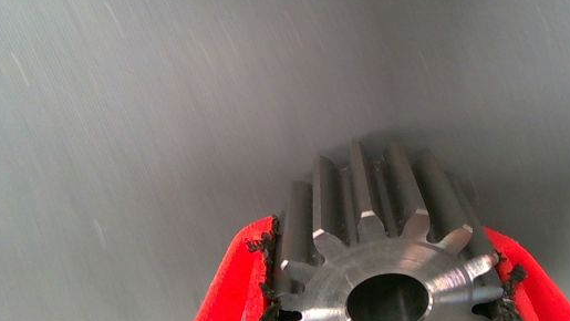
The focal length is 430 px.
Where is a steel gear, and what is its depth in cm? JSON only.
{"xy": [386, 256], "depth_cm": 7.4}
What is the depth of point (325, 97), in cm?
8.7
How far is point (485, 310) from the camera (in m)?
0.08
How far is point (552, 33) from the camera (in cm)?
8.4
